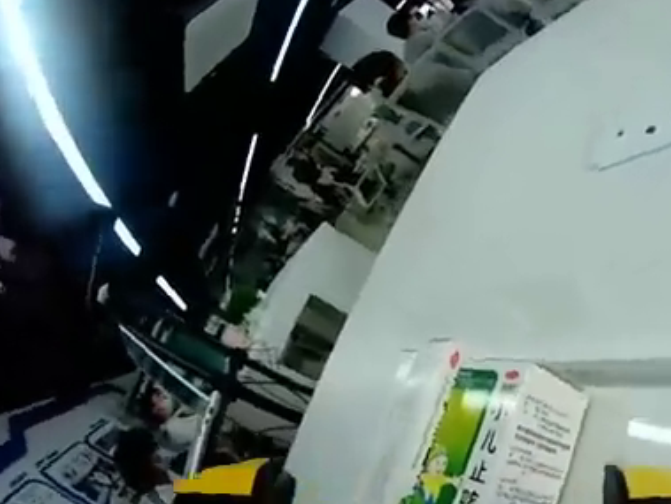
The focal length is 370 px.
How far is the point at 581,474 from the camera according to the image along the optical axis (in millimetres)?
78

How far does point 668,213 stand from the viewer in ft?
0.314

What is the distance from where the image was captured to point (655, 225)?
0.326 feet

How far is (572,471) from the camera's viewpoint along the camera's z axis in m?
0.082
